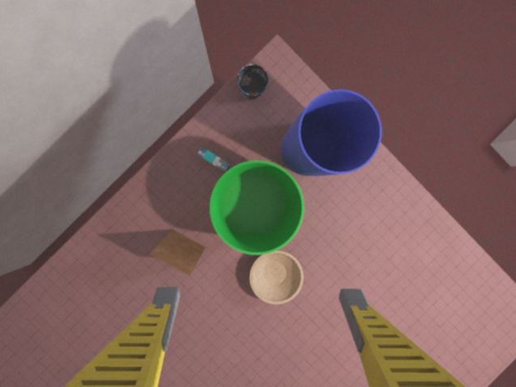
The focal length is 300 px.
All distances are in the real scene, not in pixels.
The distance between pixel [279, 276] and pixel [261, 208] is 14 cm.
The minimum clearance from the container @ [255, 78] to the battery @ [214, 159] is 13 cm.
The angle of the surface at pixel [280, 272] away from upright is 90°.
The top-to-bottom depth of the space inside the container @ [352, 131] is 19 cm.
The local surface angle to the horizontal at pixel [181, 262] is 73°.
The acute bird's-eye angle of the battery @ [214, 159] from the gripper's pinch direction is 31°.
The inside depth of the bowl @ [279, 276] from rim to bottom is 3 cm.
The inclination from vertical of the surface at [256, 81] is 90°.
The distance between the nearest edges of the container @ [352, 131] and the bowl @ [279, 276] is 15 cm.
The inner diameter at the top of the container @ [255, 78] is 6 cm.
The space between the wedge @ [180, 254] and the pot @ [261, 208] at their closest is 6 cm.
